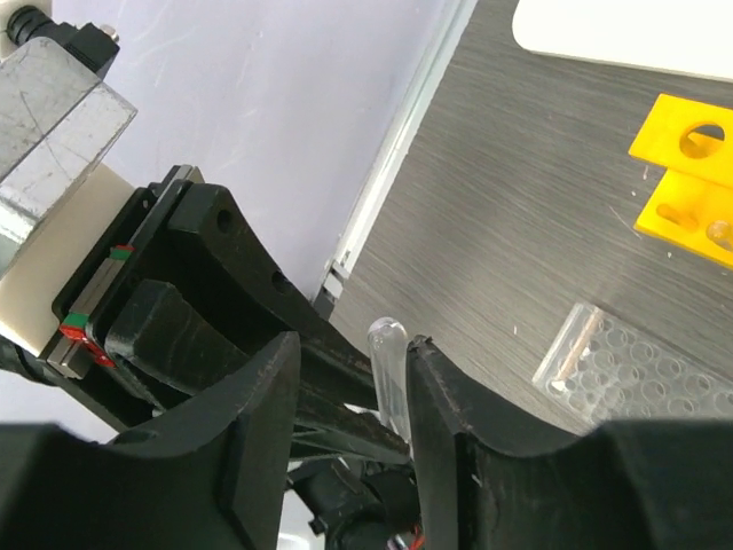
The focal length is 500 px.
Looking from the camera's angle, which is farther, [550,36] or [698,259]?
[550,36]

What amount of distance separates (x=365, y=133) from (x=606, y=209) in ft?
1.072

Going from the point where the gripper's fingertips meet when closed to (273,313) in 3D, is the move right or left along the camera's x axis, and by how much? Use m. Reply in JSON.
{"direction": "left", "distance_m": 0.027}

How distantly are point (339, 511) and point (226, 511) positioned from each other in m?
0.376

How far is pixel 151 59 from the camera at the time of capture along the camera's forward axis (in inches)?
17.66

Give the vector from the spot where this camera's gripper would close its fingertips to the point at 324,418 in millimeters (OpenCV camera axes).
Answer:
(-10, 31, 26)

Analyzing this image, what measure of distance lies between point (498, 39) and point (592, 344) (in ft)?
1.005

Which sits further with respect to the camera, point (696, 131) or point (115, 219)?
point (696, 131)

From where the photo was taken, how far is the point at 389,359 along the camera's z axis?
166mm

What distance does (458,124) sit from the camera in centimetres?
51.6

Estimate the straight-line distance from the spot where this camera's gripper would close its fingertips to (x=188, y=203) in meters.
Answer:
0.066

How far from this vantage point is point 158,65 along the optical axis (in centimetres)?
45.5

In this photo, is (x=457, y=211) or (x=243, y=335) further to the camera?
(x=457, y=211)

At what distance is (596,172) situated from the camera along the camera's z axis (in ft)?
1.354

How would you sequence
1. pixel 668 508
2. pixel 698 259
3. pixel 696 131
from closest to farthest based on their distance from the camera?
pixel 668 508, pixel 696 131, pixel 698 259

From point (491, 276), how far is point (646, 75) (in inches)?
8.10

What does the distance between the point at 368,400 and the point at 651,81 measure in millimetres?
359

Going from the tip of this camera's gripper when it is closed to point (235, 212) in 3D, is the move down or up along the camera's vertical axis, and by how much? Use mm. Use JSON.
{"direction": "up", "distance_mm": 40}

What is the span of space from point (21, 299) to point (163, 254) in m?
0.039

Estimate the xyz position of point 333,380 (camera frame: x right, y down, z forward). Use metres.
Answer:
(-0.012, 0.039, 0.182)

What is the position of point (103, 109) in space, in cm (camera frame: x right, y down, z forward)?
(-5.6, -3.5, 10.5)

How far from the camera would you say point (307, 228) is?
25.93 inches

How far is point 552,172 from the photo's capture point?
44.0 cm

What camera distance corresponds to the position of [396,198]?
1.862ft

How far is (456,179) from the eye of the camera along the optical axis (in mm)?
513

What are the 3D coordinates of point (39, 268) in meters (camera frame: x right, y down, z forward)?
(-0.087, -0.002, 0.129)

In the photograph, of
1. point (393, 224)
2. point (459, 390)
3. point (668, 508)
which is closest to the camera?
point (668, 508)
